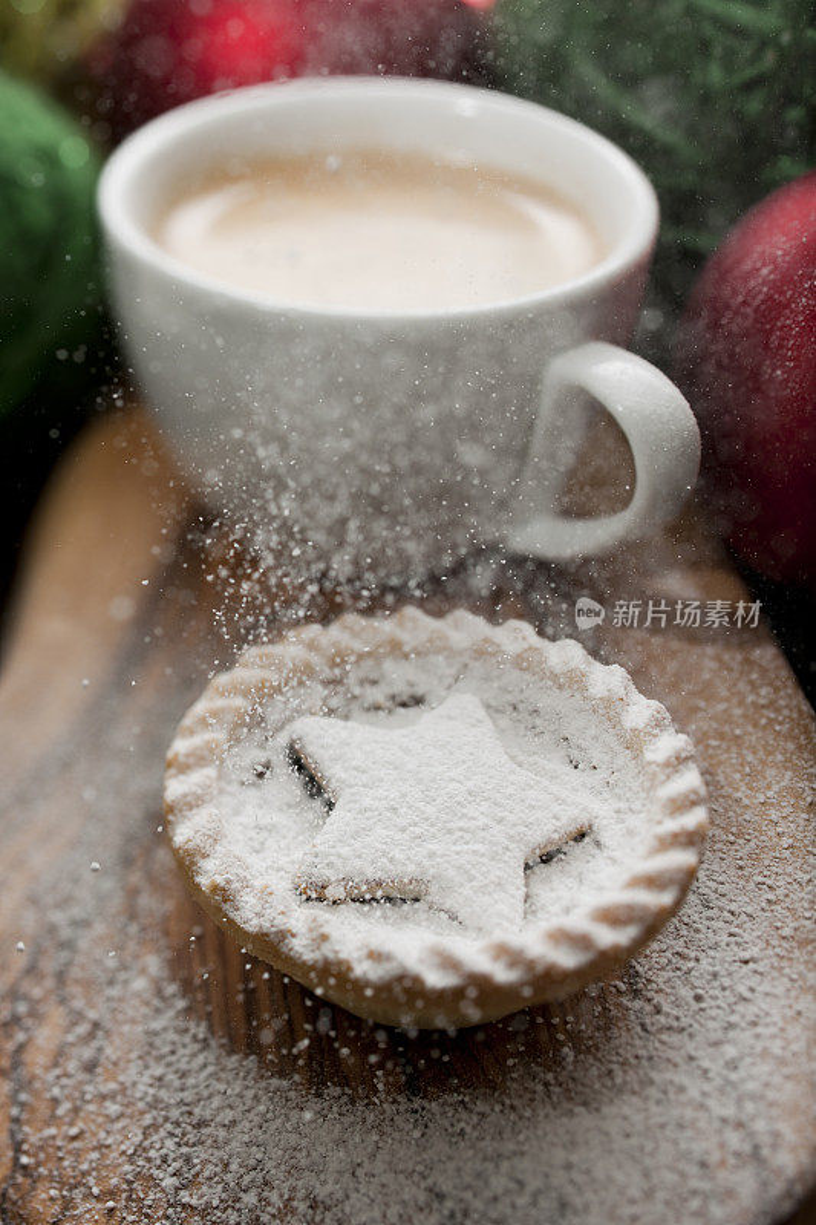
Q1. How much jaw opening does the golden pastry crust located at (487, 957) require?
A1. 6.8 cm

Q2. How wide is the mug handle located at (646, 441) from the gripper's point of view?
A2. 2.5 cm

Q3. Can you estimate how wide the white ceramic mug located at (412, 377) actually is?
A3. 7.8 cm

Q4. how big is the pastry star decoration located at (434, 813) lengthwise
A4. 3.9 cm

